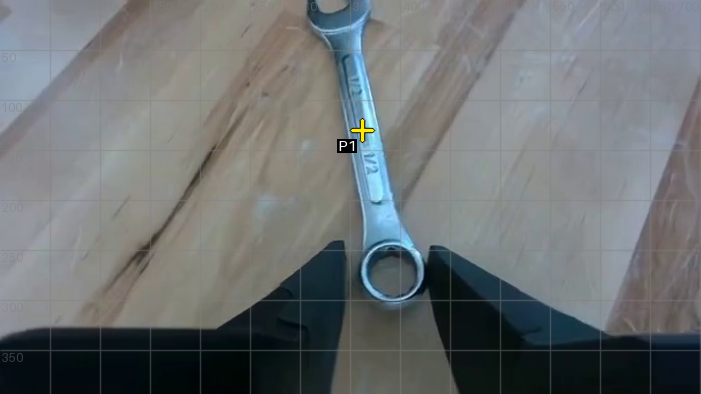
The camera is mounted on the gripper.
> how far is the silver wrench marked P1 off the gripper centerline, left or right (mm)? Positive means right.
-7
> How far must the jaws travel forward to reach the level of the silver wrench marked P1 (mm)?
30
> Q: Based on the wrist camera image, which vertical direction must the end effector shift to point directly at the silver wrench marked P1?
up
